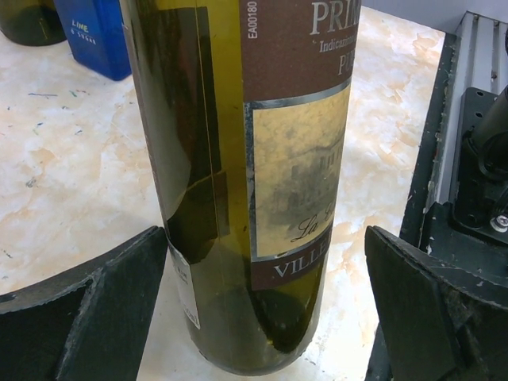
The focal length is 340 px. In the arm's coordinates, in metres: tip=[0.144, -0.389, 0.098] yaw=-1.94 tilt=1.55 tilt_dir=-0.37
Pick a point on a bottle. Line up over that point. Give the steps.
Bottle: pixel (240, 63)
Going straight down, the gripper lands at: (264, 234)
Gap right in the image ≈ -0.013 m
Gap up in the image ≈ -0.002 m
Image right, in the arm's axes = (cos(yaw), sin(yaw)) = (cos(-1.94), sin(-1.94)) = (-0.361, -0.933)
Image up, in the arm's axes = (-sin(yaw), cos(yaw)) = (0.933, -0.361)
Move = gap right · image right + gap up · image up = -0.013 · (-0.361, -0.933) + (-0.002) · (0.933, -0.361) = (0.003, 0.013) m
Goal = tip + move = (0.144, -0.389) + (0.003, 0.013) = (0.147, -0.376) m
Distance to move = √(0.003² + 0.013²) = 0.013 m
Already lined up (within 0.02 m)? 0.013 < 0.02, so yes
